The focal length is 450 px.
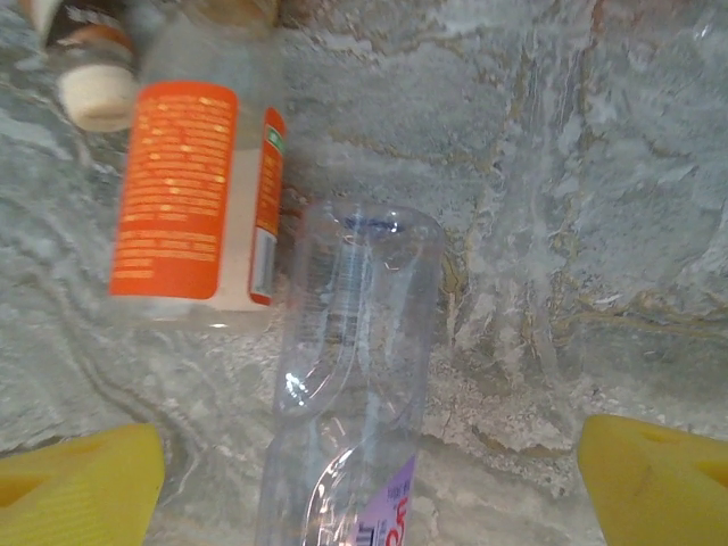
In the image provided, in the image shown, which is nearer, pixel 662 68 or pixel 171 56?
pixel 171 56

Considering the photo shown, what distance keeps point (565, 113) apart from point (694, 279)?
86 mm

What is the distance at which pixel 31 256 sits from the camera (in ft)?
0.731

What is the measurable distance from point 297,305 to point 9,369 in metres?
0.160

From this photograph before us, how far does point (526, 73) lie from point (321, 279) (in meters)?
0.127

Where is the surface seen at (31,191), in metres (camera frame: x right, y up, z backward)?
(-0.171, 0.042, -0.225)

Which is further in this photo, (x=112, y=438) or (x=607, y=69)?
(x=607, y=69)

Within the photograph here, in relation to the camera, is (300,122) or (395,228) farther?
(300,122)

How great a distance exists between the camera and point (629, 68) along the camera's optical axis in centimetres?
18.6

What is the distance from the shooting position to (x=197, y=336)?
0.678ft

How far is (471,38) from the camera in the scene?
197 mm

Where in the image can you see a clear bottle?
(355, 342)

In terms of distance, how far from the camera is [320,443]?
0.154m

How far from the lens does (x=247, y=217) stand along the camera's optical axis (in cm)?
15.7

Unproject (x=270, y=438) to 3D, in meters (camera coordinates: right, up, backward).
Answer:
(-0.043, -0.074, -0.197)

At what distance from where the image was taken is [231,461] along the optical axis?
19.9 cm

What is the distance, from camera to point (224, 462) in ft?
0.656

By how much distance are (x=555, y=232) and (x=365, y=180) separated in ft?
0.278
